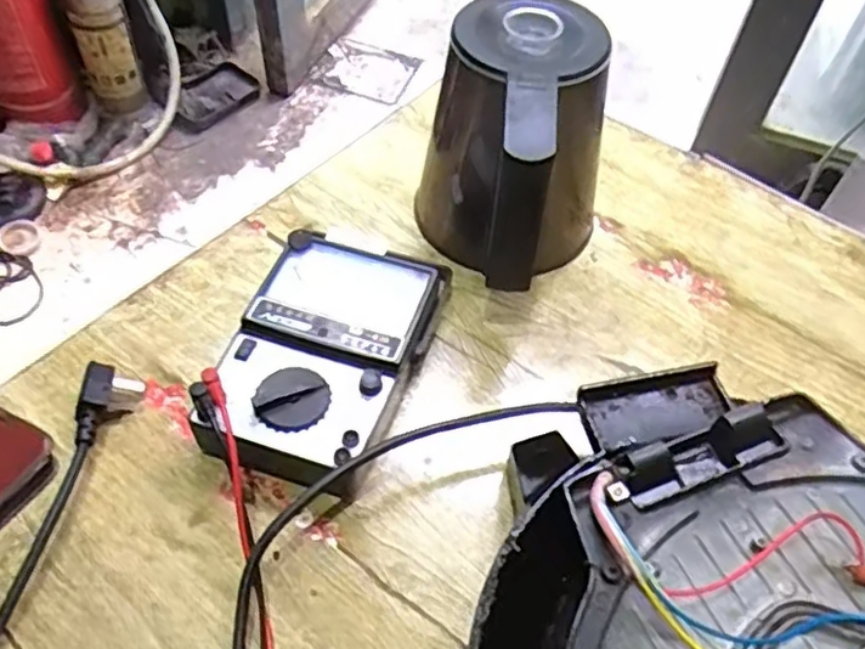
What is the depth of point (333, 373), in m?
0.471
